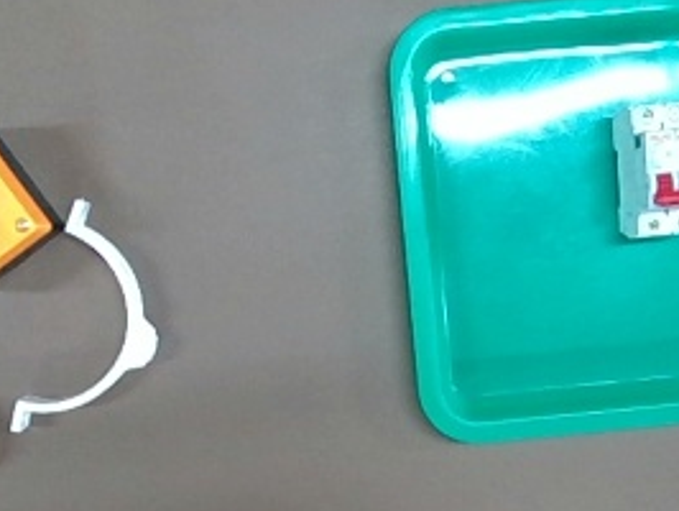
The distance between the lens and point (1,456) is 63.7 cm.
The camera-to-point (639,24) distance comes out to 60.7 cm.
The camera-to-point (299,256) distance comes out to 63.2 cm.
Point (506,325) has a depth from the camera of 63.2 cm.
